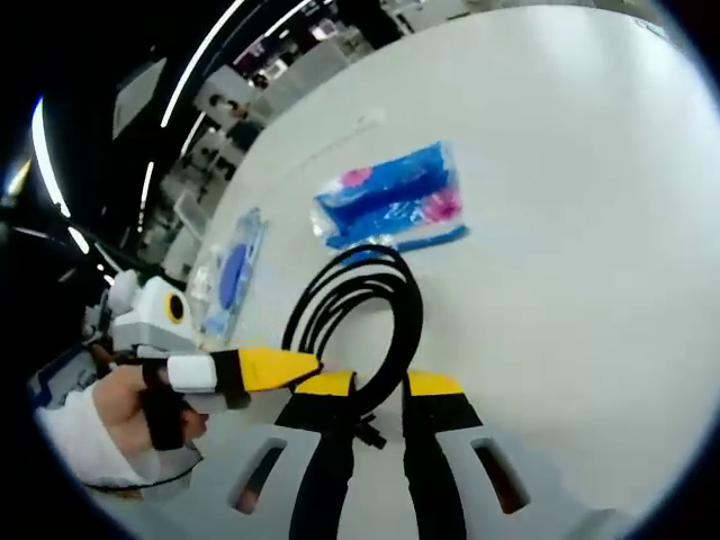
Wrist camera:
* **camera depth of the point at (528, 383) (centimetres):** 10.0
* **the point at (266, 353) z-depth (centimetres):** 12.3
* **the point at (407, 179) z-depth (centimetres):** 18.0
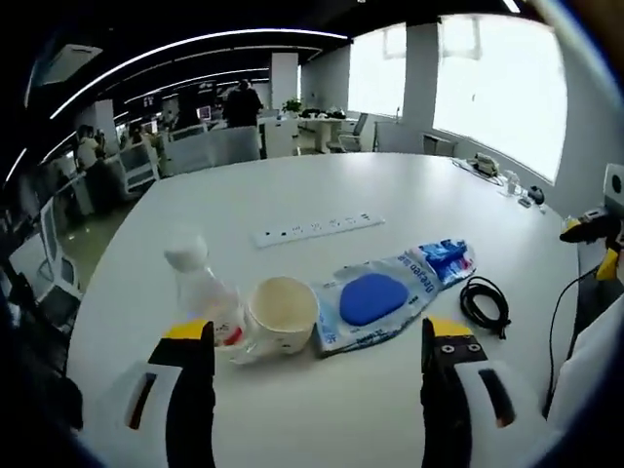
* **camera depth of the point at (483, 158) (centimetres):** 105.8
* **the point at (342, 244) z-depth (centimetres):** 39.7
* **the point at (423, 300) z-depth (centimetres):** 27.0
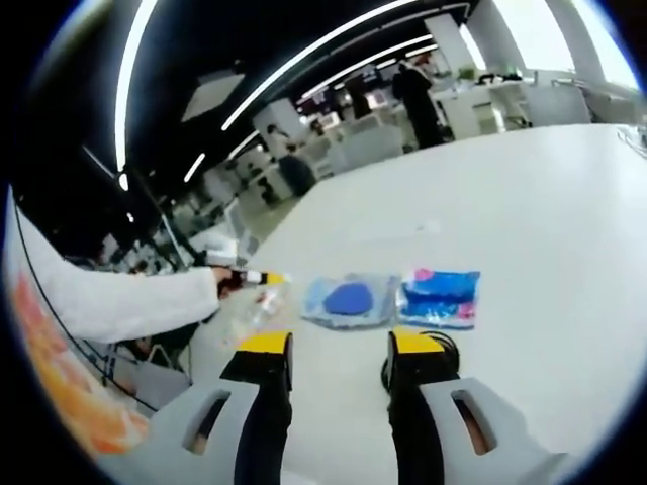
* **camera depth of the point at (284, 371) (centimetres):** 7.0
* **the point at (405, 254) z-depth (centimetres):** 44.5
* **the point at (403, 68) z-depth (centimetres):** 183.9
